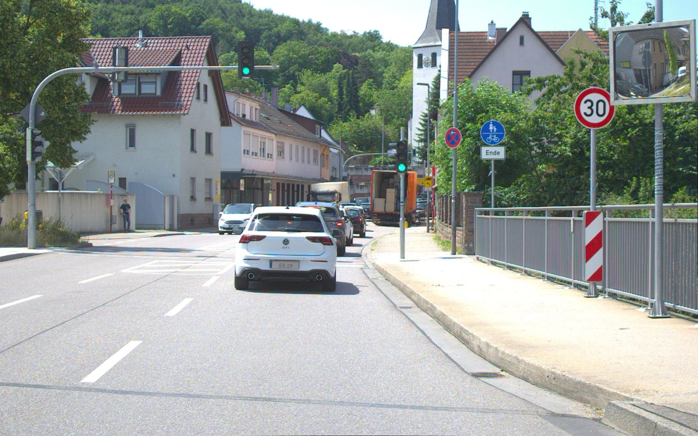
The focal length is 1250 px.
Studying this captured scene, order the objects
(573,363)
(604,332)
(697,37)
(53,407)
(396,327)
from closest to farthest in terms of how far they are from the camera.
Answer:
(53,407), (573,363), (604,332), (697,37), (396,327)

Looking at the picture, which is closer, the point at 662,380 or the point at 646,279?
the point at 662,380

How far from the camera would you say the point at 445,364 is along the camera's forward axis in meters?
11.6

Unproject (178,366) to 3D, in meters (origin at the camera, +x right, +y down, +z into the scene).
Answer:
(-1.52, 1.37, 11.25)

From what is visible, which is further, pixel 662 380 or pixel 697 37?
pixel 697 37

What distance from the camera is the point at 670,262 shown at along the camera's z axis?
14.3m

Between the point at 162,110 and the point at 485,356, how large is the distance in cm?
6217

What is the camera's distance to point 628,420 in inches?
319

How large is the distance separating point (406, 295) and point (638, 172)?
1469 cm

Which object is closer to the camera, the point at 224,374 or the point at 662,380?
the point at 662,380

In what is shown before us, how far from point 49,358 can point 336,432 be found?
4440 mm

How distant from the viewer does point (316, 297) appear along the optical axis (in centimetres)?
2021

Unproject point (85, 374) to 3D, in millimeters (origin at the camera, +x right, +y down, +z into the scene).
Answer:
(-2232, 1372, 10657)

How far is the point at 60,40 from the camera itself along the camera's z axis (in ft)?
135

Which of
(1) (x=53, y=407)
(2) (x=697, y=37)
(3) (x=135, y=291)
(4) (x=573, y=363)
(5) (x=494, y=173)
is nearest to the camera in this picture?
(1) (x=53, y=407)

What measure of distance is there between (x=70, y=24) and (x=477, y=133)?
13.5 metres

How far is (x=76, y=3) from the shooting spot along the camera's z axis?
41454mm

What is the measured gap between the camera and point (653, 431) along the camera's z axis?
25.3ft

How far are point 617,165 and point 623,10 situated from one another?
4.81 meters

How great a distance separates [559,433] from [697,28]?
715 cm

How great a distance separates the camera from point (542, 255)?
924 inches

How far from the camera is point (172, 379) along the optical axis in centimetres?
1032

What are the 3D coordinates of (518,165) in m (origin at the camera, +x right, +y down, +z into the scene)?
(5.02, -1.39, 36.45)
